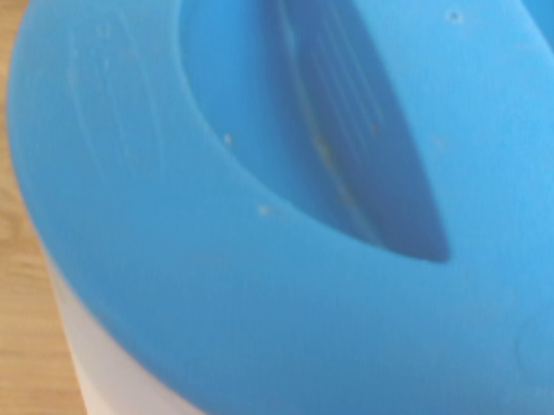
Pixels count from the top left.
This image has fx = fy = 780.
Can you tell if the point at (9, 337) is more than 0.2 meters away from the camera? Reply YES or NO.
YES.
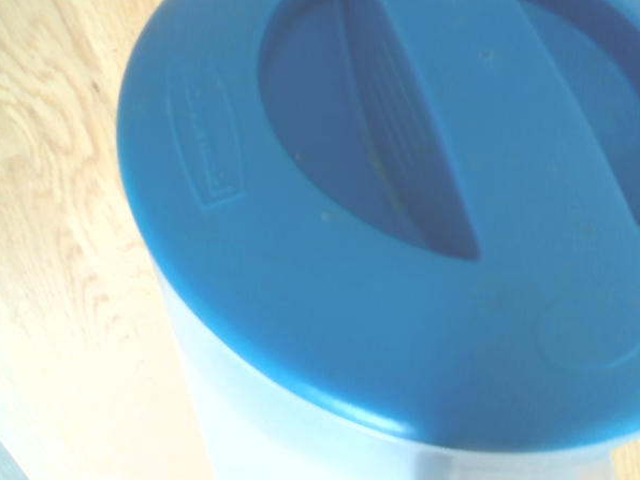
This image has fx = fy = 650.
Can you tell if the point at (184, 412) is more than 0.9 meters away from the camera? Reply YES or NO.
NO.
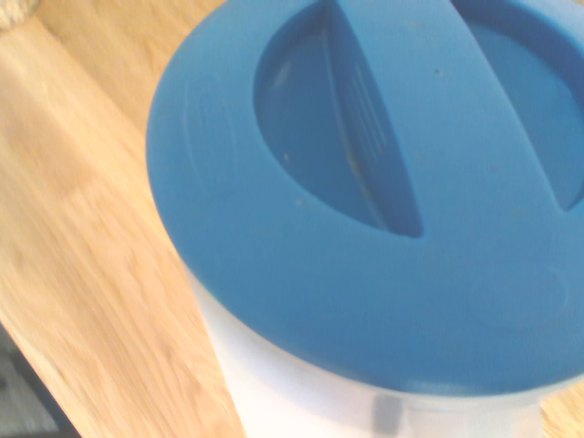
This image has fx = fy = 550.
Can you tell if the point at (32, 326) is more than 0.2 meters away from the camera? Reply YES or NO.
YES.
